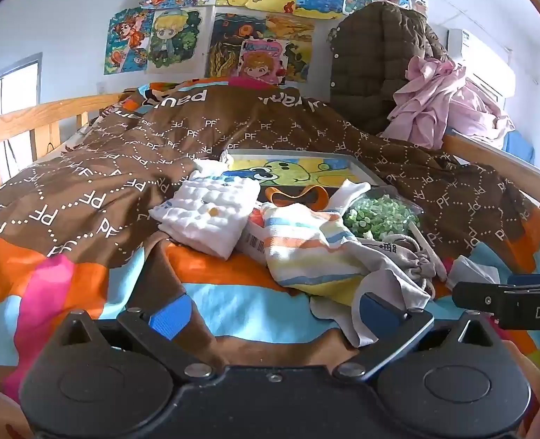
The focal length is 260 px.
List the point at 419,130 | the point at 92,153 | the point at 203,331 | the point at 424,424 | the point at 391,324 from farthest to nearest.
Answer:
the point at 419,130
the point at 92,153
the point at 203,331
the point at 391,324
the point at 424,424

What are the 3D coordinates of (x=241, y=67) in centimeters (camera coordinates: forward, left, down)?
(116.6, 14.7, -77.6)

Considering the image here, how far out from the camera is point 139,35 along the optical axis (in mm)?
972

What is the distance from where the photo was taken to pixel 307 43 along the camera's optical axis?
3.785 ft

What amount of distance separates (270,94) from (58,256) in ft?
2.804

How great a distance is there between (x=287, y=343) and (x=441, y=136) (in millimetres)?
731

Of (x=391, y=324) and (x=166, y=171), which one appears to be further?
(x=166, y=171)

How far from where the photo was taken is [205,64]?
1130 mm

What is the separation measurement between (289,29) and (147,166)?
1.136m

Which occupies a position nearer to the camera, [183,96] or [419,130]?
[419,130]

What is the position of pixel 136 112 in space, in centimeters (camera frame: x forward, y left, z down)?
(84.9, 51.2, -41.5)

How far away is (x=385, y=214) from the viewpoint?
0.393 metres

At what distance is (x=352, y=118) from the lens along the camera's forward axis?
3.167 ft

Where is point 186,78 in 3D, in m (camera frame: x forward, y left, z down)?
(1.142, 0.425, -0.719)

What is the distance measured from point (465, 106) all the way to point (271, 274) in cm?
79.4

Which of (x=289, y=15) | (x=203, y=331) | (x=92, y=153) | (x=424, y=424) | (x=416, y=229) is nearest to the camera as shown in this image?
(x=424, y=424)

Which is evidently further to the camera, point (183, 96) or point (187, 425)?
point (183, 96)

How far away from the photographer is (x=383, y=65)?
0.832 m

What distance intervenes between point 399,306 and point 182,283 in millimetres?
205

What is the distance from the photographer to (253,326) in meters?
0.212

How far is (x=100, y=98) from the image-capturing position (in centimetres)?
74.7

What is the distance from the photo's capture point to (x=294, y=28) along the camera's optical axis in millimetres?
1105

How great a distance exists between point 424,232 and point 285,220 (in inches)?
11.38
